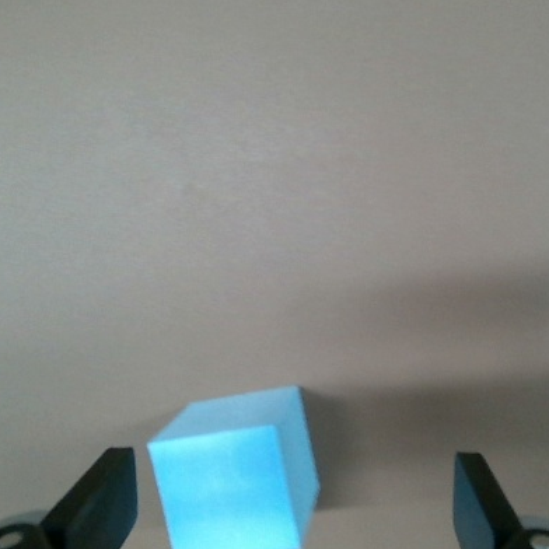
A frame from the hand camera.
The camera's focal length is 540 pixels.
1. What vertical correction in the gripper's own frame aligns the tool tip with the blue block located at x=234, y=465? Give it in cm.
down: 2.8 cm
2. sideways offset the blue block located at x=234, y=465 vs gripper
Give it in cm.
left: 3.0 cm
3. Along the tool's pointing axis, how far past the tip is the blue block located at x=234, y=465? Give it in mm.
54 mm
